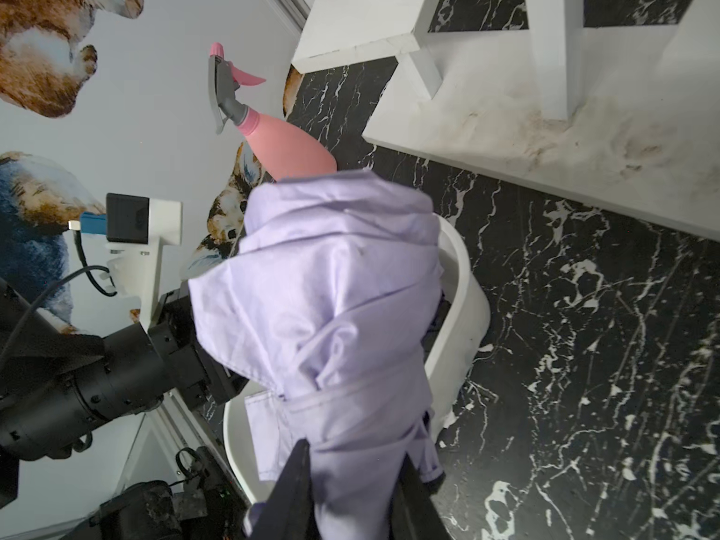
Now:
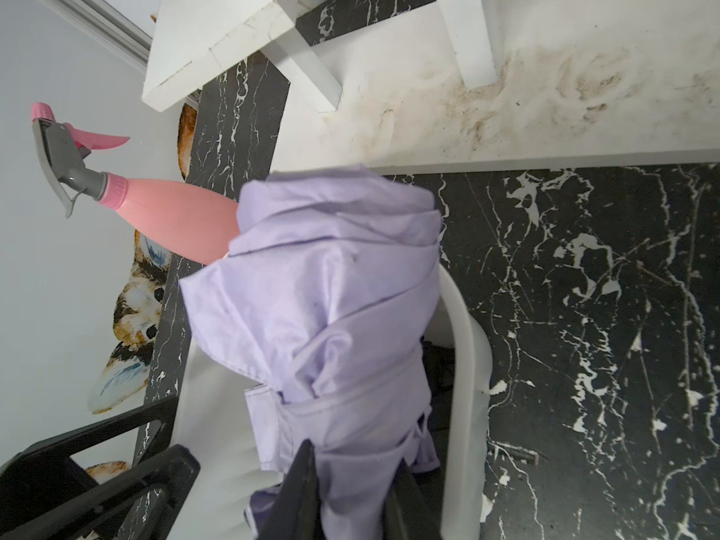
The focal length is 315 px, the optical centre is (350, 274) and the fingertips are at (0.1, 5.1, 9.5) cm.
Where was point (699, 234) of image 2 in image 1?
[669, 285]
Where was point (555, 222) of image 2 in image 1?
[571, 245]
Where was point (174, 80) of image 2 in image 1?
[322, 58]
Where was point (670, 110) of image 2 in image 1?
[685, 187]
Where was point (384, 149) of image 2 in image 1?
[460, 146]
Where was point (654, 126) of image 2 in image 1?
[668, 196]
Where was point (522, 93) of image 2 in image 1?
[583, 136]
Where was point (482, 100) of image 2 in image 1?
[550, 131]
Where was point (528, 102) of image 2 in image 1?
[584, 145]
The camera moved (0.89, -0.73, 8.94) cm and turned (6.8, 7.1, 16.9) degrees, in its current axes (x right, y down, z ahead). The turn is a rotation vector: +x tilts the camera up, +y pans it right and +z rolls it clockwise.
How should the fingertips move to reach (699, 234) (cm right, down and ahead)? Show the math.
In image 1: (669, 285)
Lens distortion: small
With the camera's turn undone = (669, 285) rotated by (-6.8, -7.1, -16.9) degrees = (593, 241)
Disparity in x = 593 − 699 = -106 px
Pixels from centre = 593 − 350 = 243 px
Depth = (focal length × move right − pixels from centre × move ahead) / disparity = (315 × 0.89 − 243 × 8.94) / (-106) = (280.35 − 2172.42) / (-106) = -1892.07 / (-106) = 17.8 cm
Right of the camera = (x − centre x) × depth / focal length = (699 − 350) × 17.8 / 315 = 19.7 cm
Down from the camera = (y − centre y) × depth / focal length = (234 − 274) × 17.8 / 315 = -2.3 cm
From the fingertips = (right, down, depth) − fingertips = (19.7, -2.3, 17.8) − (0.1, 5.1, 9.5) = (19.6, -7.4, 8.3) cm
Between the fingers? no
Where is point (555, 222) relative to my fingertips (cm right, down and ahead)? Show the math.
In image 1: (571, 245)
Lens distortion: small
With the camera's turn undone = (571, 245) rotated by (-6.8, -7.1, -16.9) degrees = (504, 230)
Disparity in x = 504 − 555 = -51 px
Pixels from centre = 504 − 350 = 154 px
Depth = (focal length × move right − pixels from centre × move ahead) / disparity = (315 × 0.89 − 154 × 8.94) / (-51) = (280.35 − 1376.76) / (-51) = -1096.41 / (-51) = 21.5 cm
Right of the camera ≈ 14.0 cm
Down from the camera ≈ -3.4 cm
From the fingertips = (right, down, depth) − fingertips = (14.0, -3.4, 21.5) − (0.1, 5.1, 9.5) = (13.9, -8.5, 12.0) cm
Between the fingers? no
